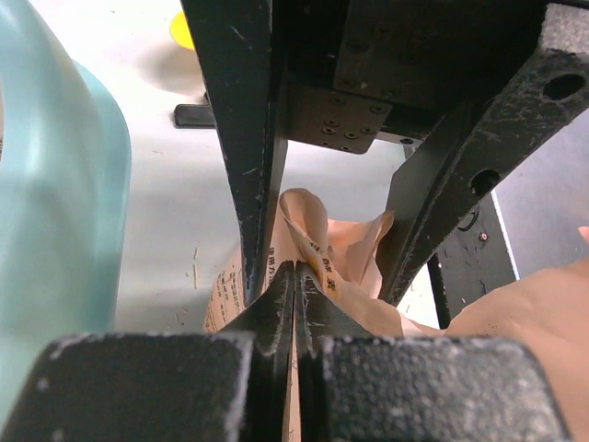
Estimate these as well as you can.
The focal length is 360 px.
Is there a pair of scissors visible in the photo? No, there is no pair of scissors visible in the photo.
I want to know how far the spot at (68, 217) is from the camera. No need to be exact. around 16 cm
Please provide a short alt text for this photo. Black robotic parts around crumpled peach-coloured material
Where along the depth axis is the point @ (55, 203), counting from the camera? No need to be exact. around 15 cm
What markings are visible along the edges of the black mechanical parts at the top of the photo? Pale scuffs and worn patches
